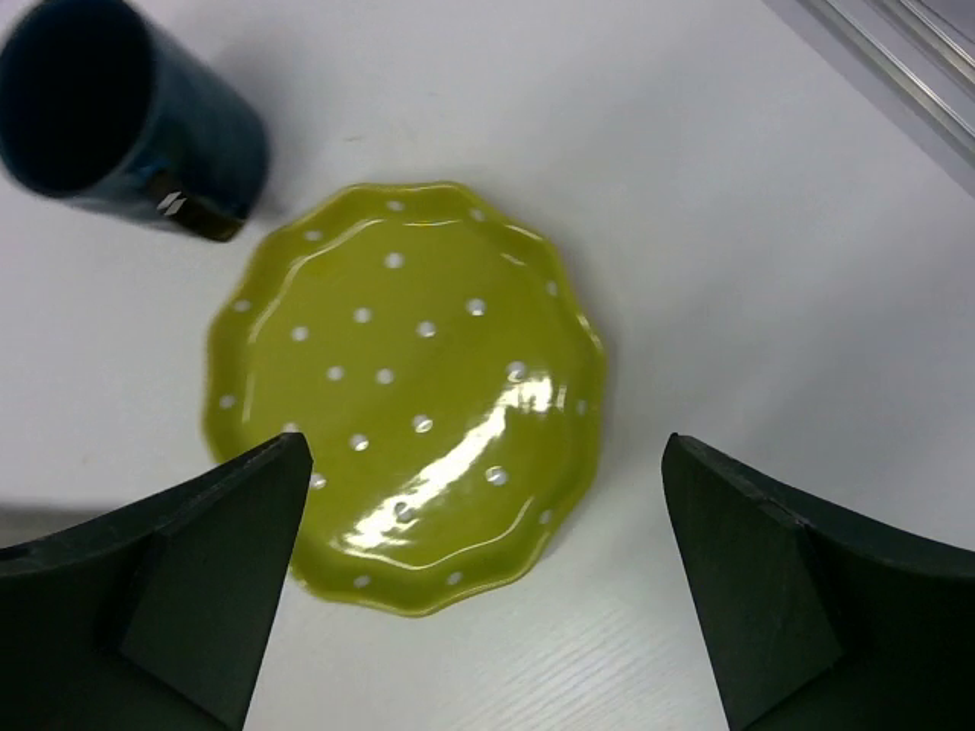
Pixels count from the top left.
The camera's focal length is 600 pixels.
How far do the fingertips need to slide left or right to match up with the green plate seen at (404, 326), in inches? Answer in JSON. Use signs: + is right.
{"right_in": -1.5}
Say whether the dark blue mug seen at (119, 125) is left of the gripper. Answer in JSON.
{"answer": true}
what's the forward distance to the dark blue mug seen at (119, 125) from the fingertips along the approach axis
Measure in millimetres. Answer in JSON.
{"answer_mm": 203}
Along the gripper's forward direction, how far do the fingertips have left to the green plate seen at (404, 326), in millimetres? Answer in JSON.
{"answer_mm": 118}
